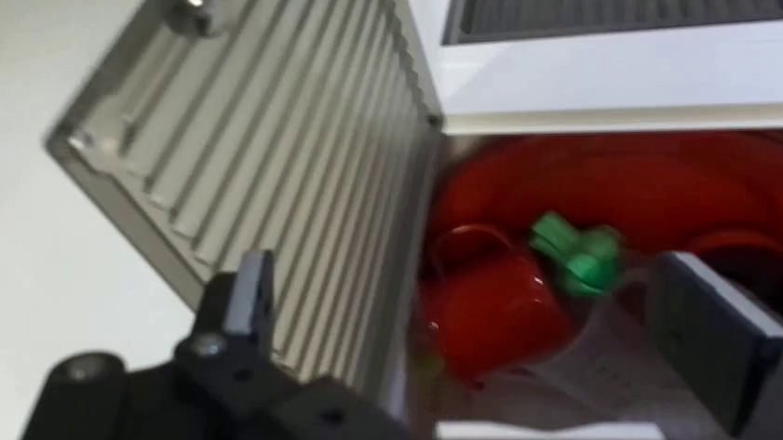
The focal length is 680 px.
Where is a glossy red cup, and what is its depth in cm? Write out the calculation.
Location: (496, 315)
Edges: (444, 232), (520, 362)
Size in pixels = sqrt((520 - 444)^2 + (362 - 232)^2) = 151 px
True size: about 10.6 cm
Depth = focal length * true size / size in pixels = 680 * 10.6 / 151 = 47.7 cm
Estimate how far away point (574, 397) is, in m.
0.488
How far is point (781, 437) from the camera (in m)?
0.089
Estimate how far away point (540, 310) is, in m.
0.464
